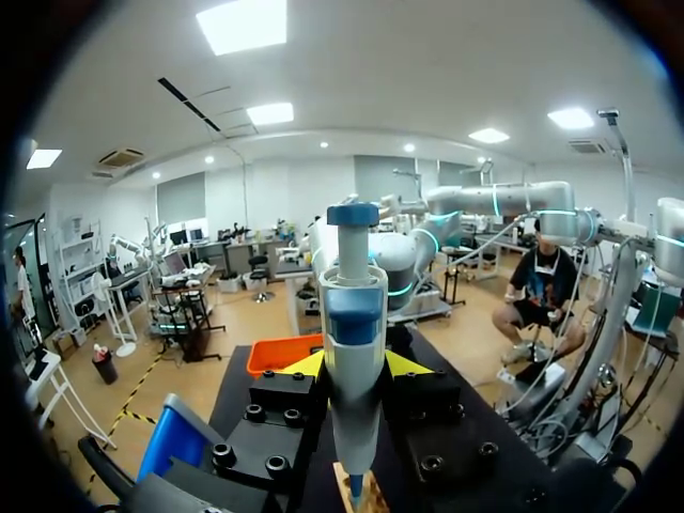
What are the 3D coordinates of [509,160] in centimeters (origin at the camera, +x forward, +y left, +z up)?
(422.4, -392.0, 267.0)

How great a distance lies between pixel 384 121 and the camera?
3.141 metres

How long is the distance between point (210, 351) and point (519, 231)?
443.6 cm

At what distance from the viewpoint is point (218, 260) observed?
473.6cm

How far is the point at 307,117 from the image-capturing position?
2795mm

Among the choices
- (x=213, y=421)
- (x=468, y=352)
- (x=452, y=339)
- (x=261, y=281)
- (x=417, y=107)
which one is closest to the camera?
(x=213, y=421)

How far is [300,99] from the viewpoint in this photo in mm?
2220

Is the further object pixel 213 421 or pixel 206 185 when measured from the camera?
pixel 206 185

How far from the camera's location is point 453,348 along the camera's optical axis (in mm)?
1819

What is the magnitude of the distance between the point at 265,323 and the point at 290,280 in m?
0.982

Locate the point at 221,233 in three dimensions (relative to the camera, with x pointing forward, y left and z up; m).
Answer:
(4.625, 3.046, 0.789)

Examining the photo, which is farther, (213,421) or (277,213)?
(277,213)

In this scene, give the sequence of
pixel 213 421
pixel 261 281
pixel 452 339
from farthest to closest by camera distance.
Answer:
pixel 261 281, pixel 452 339, pixel 213 421

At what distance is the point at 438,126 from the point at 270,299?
13.081ft

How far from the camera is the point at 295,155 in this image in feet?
15.343

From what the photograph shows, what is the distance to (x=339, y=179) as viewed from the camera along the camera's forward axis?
16.905ft

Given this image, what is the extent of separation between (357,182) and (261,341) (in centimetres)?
520.4

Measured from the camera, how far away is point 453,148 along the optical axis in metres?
4.173

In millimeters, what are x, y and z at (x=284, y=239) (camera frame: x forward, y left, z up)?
(3947, 1219, 493)

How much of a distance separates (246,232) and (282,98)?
291.6 centimetres

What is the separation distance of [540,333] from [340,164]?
5187 millimetres

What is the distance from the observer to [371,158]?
524.1 cm

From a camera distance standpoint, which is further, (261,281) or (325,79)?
(261,281)
